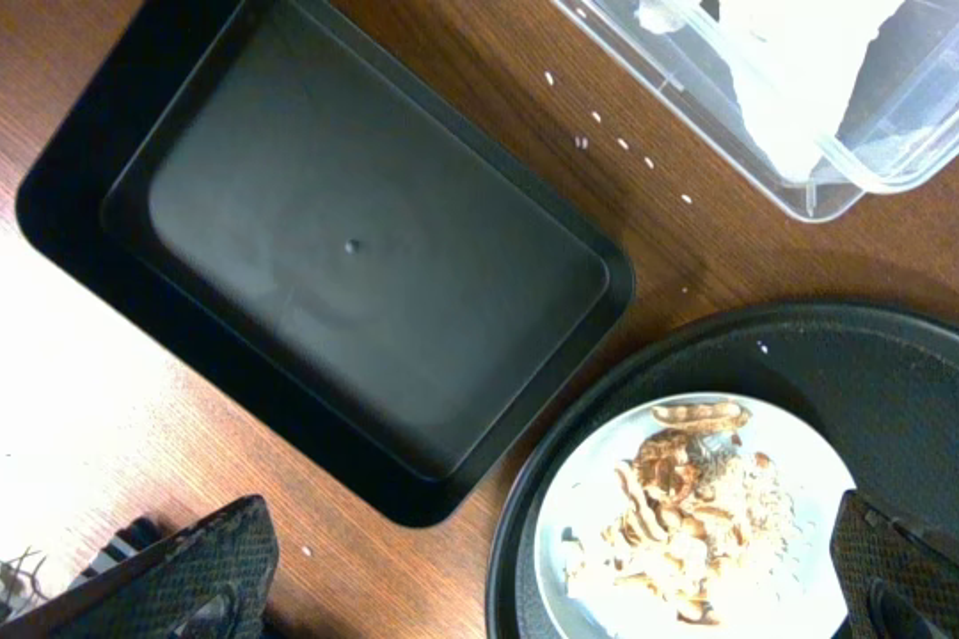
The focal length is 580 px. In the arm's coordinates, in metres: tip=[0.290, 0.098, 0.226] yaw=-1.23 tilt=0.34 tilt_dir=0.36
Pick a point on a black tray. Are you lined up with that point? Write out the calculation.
Black tray: at (270, 197)
Going straight down, the gripper lands at: (560, 333)
Offset right in the image ≈ -0.163 m
Offset up in the image ≈ 0.075 m
Image right, in the arm's axes = (cos(yaw), sin(yaw)) = (cos(-1.23), sin(-1.23)) = (0.334, -0.942)
Image up, in the arm's axes = (-sin(yaw), cos(yaw)) = (0.942, 0.334)
Move = offset right × image right + offset up × image up = -0.163 × (0.334, -0.942) + 0.075 × (0.942, 0.334) = (0.016, 0.179) m
Goal = tip + move = (0.290, 0.098) + (0.016, 0.179) = (0.306, 0.277) m
Length of the move = √(0.016² + 0.179²) = 0.180 m
Lined up (within 0.02 m)? 0.180 ≥ 0.02, so no
